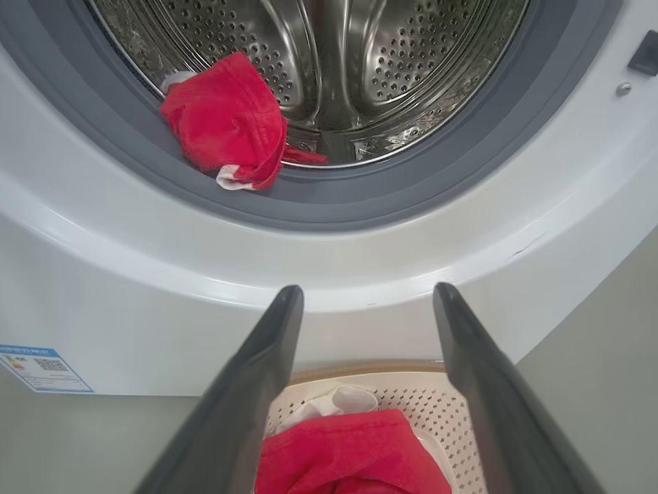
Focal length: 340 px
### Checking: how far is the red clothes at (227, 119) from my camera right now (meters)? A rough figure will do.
about 0.24 m

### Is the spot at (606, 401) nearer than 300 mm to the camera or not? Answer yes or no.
no

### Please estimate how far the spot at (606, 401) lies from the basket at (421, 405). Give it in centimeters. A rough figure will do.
about 35 cm

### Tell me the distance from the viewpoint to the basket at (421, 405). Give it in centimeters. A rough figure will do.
about 42 cm

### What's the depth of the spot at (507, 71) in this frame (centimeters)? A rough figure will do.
about 20 cm

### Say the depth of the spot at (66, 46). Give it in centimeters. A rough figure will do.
about 18 cm

